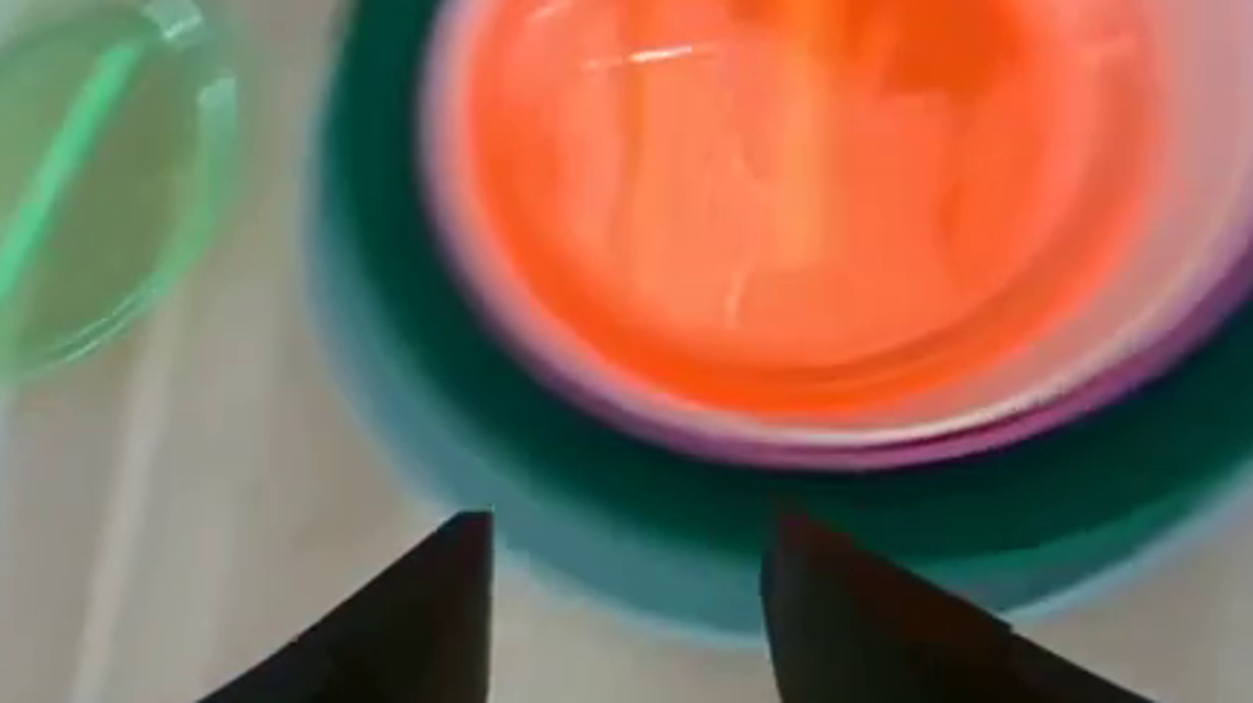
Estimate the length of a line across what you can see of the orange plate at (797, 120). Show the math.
Real span ≈ 15.5 cm
Edge pixels: (432, 138), (1156, 138)
Span in pixels = 1156 - 432 = 724 px
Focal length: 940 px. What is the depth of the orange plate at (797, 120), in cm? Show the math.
Depth = focal length × real span / span in pixels = 940 × 15.5 / 724 = 20.1 cm
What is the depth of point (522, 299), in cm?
21.5
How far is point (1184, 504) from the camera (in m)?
0.17
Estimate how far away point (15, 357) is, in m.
0.28
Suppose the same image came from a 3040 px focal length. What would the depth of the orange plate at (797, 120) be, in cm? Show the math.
Depth = focal length × real span / span in pixels = 3040 × 15.5 / 724 = 65.1 cm
